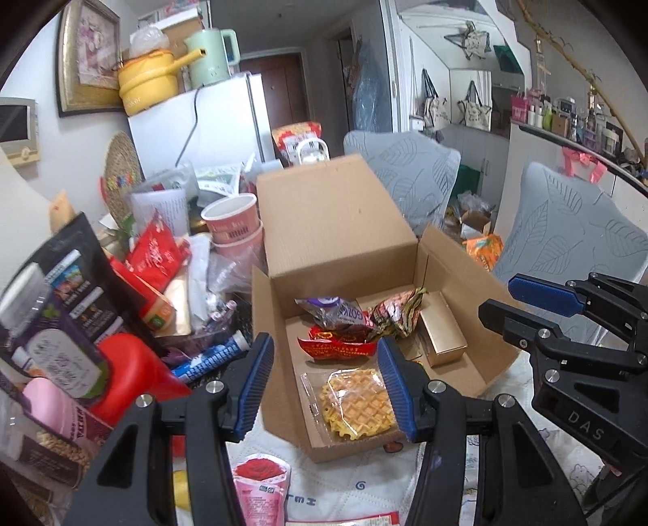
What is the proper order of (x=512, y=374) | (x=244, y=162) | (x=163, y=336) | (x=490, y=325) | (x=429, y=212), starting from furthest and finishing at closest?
(x=244, y=162)
(x=429, y=212)
(x=163, y=336)
(x=512, y=374)
(x=490, y=325)

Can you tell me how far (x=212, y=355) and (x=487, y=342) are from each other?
358 mm

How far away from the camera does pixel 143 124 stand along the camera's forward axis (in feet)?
1.870

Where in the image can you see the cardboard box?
(280, 299)

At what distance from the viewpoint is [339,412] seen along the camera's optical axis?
0.229 metres

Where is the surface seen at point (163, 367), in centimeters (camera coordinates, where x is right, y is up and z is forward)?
(-16.3, -9.7, 20.2)

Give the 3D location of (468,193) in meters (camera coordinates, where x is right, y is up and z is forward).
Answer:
(1.185, 0.654, 1.697)

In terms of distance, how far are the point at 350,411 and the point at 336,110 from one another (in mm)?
3165

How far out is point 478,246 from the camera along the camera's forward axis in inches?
49.13

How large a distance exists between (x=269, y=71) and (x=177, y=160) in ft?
10.343

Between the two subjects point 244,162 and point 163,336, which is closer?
point 163,336

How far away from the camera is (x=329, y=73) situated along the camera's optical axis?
7.634ft

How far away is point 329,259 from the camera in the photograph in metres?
0.346

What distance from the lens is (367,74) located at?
1513mm

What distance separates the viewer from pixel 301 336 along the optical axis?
35.2 centimetres

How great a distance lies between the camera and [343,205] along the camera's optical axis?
0.401 meters

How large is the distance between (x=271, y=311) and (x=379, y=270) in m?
0.181

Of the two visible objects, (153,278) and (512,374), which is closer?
(512,374)
